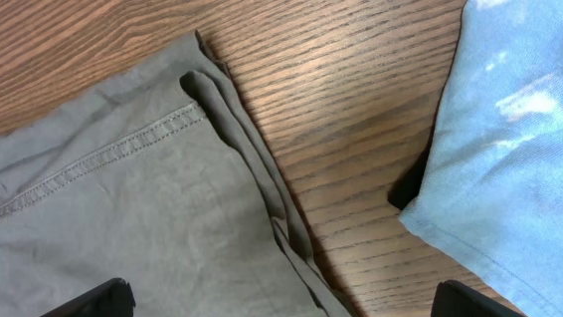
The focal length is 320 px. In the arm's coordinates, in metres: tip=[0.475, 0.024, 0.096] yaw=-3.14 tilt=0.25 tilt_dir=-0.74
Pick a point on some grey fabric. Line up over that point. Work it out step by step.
Grey fabric: at (131, 190)
Going straight down, the gripper lands at: (315, 194)
Gap right in the picture ~ -0.124 m
Gap up in the picture ~ -0.007 m
Picture right, in the arm's axes = (cos(yaw), sin(yaw)) = (cos(-3.14), sin(-3.14)) = (-1.000, -0.002)
Picture up, in the arm's axes = (-sin(yaw), cos(yaw)) = (0.002, -1.000)
Move = gap right * picture right + gap up * picture up = -0.124 * (-1.000, -0.002) + (-0.007) * (0.002, -1.000) = (0.124, 0.007) m
Goal = tip + move = (0.475, 0.024) + (0.124, 0.007) = (0.599, 0.031) m
Distance to move = sqrt(0.124**2 + 0.007**2) = 0.124 m
Lined up before moving (within 0.02 m)? 0.124 >= 0.02, so no
